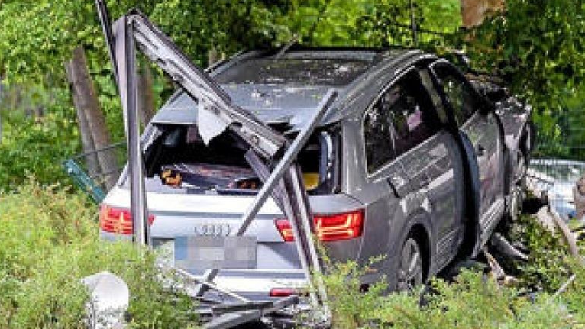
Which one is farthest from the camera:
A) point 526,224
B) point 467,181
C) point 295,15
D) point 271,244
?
point 295,15

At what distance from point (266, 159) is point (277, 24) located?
606cm

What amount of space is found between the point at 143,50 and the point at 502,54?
17.1 feet

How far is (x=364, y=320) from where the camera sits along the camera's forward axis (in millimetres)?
6520

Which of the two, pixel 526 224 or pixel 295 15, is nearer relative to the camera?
pixel 526 224

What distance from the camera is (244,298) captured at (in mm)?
8378

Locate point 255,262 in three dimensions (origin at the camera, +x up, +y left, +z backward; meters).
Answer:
(-0.59, 0.23, -8.42)

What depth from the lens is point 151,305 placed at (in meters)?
7.26

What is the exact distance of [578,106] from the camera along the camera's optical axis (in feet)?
65.1

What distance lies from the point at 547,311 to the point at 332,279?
3.94 feet

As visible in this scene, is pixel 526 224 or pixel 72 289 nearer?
pixel 72 289

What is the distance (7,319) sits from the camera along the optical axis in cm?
653

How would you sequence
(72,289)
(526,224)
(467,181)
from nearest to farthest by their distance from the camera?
(72,289), (467,181), (526,224)

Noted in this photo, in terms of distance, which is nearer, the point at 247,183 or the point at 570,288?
the point at 570,288

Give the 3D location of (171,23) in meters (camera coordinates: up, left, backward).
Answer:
(1.24, 1.06, -12.13)

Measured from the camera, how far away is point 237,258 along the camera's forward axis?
8380 mm

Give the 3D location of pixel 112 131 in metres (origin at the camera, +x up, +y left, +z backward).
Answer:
(0.43, 2.35, -18.07)

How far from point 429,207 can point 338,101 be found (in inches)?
41.4

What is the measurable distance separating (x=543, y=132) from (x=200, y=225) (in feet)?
31.1

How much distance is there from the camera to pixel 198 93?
790 cm

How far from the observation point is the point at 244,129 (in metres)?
7.86

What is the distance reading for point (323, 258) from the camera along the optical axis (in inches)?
306

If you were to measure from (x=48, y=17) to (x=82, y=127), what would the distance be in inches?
186
